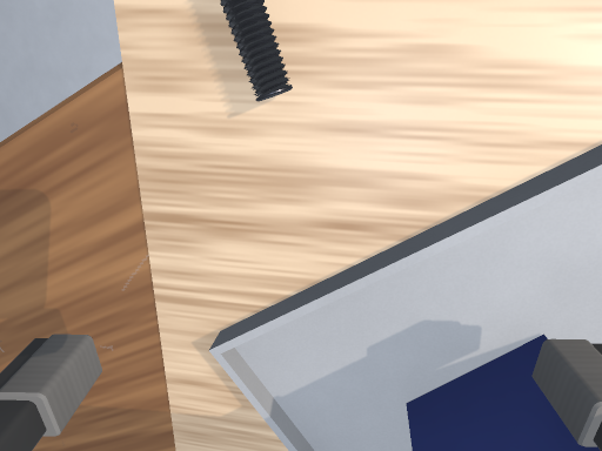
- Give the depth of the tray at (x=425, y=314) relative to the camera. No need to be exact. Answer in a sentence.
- The z-distance from the camera to the tray at (x=425, y=314) is 11cm.
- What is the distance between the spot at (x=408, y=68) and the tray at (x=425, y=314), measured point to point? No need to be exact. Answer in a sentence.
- The estimated distance from the tray at (x=425, y=314) to the spot at (x=408, y=68) is 7cm.
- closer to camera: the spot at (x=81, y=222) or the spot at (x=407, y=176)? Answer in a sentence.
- When the spot at (x=81, y=222) and the spot at (x=407, y=176) are compared by distance to the camera, the closer is the spot at (x=407, y=176).
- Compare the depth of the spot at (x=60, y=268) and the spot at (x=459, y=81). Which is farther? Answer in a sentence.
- Of the spot at (x=60, y=268) and the spot at (x=459, y=81), the one sitting further away is the spot at (x=60, y=268).
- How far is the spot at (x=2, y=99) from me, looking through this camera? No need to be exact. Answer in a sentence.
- The range from the camera to the spot at (x=2, y=99) is 99cm.
